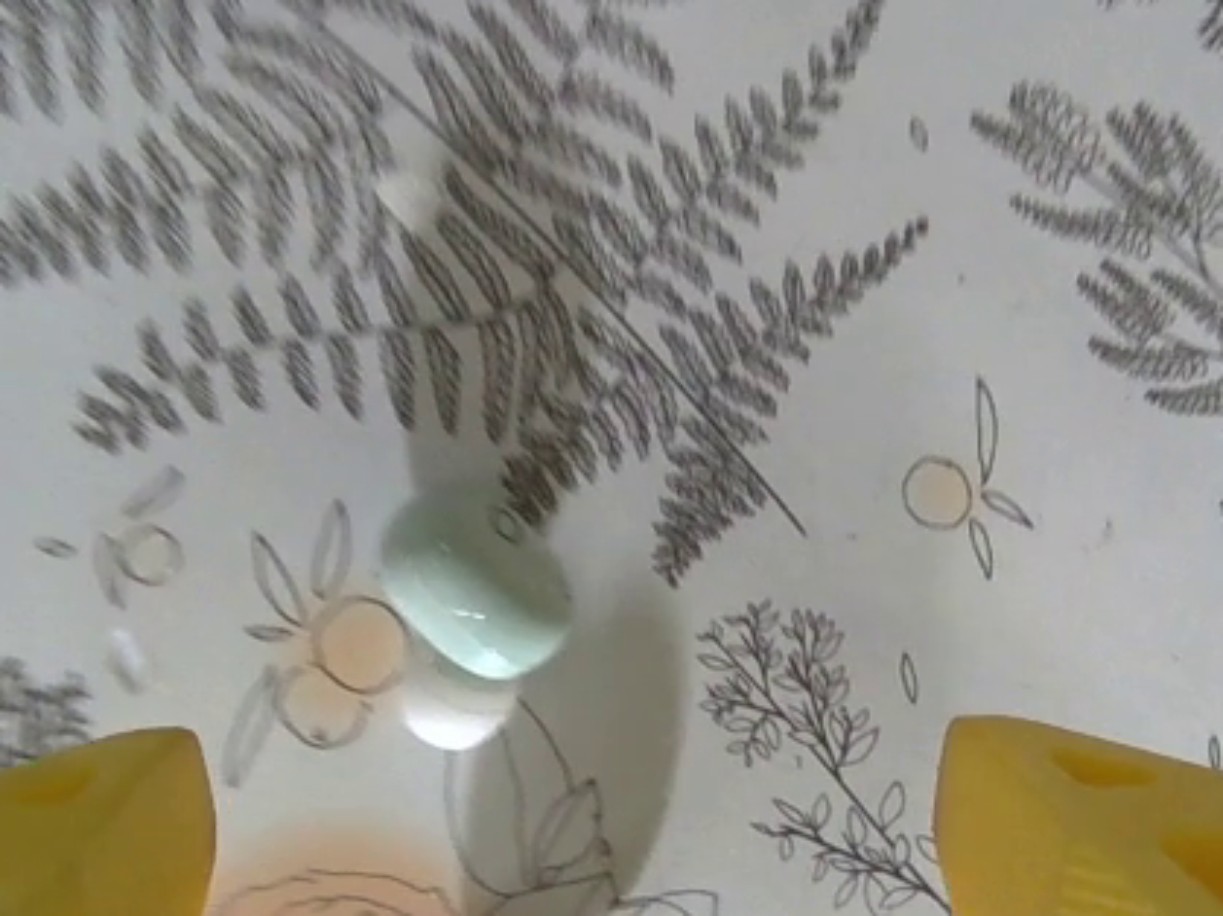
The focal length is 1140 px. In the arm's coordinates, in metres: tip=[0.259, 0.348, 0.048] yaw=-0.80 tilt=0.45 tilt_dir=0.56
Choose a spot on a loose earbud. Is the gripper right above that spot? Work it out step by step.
Loose earbud: at (474, 593)
Going straight down, the gripper lands at: (544, 674)
Error right in the picture ≈ -0.008 m
Error up in the picture ≈ 0.009 m
Picture right, in the arm's axes = (cos(yaw), sin(yaw)) = (cos(-0.80), sin(-0.80)) = (0.697, -0.717)
Picture up, in the arm's axes = (-sin(yaw), cos(yaw)) = (0.717, 0.697)
Move = error right * picture right + error up * picture up = -0.008 * (0.697, -0.717) + 0.009 * (0.717, 0.697) = (0.001, 0.012) m
Target = tip + move = (0.259, 0.348) + (0.001, 0.012) = (0.260, 0.360) m
Length of the move = sqrt(0.001^2 + 0.012^2) = 0.012 m
Lined up (within 0.02 m)? 0.012 < 0.02, so yes
